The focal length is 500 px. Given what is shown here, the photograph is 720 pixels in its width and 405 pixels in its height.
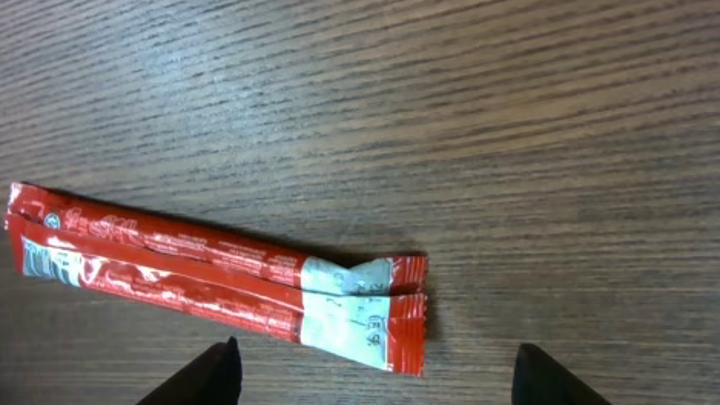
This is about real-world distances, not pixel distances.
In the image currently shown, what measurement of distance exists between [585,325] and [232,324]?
0.100 meters

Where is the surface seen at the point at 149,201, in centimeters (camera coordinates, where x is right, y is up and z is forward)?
(-6.9, 0.0, 16.5)

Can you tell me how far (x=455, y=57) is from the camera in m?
0.122

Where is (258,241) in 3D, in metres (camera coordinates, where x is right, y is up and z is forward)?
(-0.030, -0.011, 0.149)

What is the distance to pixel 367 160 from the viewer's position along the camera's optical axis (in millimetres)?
136

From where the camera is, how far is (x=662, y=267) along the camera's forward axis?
0.116m

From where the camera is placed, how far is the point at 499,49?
0.387ft

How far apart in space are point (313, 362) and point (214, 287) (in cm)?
3.9

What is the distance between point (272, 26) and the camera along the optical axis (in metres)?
0.137

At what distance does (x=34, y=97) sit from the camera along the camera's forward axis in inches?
6.80

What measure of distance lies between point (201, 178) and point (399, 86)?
6.9cm

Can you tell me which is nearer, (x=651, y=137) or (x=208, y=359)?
(x=208, y=359)

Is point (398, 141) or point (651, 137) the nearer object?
point (651, 137)

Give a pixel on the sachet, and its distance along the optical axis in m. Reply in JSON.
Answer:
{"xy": [211, 279], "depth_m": 0.151}

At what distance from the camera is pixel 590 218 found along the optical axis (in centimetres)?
11.9

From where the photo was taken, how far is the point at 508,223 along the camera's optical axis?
12.7cm

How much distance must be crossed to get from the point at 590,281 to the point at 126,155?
5.68 inches

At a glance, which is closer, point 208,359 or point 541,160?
point 208,359
